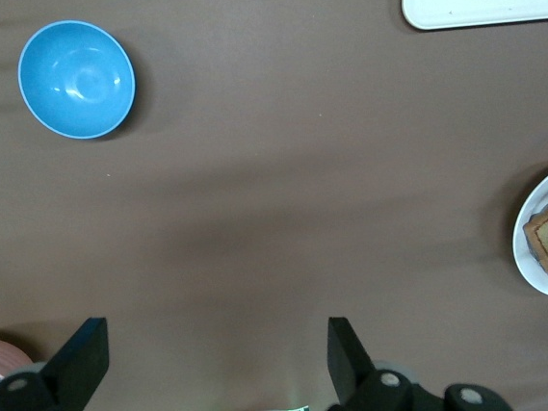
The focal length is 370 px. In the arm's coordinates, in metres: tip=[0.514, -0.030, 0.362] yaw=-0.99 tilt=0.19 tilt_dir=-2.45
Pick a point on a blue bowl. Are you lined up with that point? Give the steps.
Blue bowl: at (76, 76)
Going straight down, the gripper lands at: (229, 155)
Gap right in the picture: about -0.194 m
Gap up in the picture: about 0.111 m
Picture right, in the arm's axes = (cos(yaw), sin(yaw)) = (cos(-0.99), sin(-0.99)) = (0.549, -0.836)
Picture up, in the arm's axes = (-sin(yaw), cos(yaw)) = (0.836, 0.549)
Move = gap right * picture right + gap up * picture up = -0.194 * (0.549, -0.836) + 0.111 * (0.836, 0.549) = (-0.014, 0.223) m
Goal = tip + move = (0.514, -0.030) + (-0.014, 0.223) = (0.500, 0.193) m
Length of the move = sqrt((-0.014)^2 + 0.223^2) = 0.223 m
Lined up (within 0.02 m)? 0.223 >= 0.02, so no
